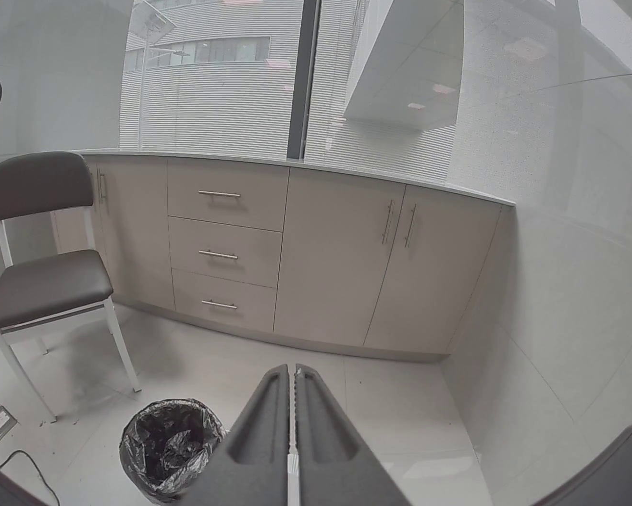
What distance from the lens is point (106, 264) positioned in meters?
0.93

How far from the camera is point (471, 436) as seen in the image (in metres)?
0.73

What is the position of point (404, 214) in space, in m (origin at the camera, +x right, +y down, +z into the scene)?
(0.293, -0.125, 0.800)

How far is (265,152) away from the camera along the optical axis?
4.201 ft

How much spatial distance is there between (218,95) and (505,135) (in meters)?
1.40

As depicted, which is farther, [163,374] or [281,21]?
[281,21]

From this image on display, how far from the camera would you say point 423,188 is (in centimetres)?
76.7

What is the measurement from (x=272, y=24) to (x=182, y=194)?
104.2 centimetres

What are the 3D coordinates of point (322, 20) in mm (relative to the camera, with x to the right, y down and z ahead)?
(63, -1150, 948)

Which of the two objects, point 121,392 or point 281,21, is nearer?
point 121,392

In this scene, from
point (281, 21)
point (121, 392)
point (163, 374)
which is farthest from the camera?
point (281, 21)

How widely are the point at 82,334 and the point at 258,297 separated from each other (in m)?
0.87

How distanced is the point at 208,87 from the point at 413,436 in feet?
6.18

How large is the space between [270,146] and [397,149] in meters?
0.67

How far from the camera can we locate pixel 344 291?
915 mm

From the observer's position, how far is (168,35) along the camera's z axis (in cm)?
99.3

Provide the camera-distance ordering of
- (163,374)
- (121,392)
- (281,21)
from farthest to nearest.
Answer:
(281,21)
(163,374)
(121,392)

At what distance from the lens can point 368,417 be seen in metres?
0.82

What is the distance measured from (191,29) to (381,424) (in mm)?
2117

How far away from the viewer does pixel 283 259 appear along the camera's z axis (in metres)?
0.88

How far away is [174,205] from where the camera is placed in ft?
2.68

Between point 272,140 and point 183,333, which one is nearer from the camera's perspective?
point 183,333

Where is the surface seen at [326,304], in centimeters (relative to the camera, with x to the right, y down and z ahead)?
(4.2, 19.5, 94.1)
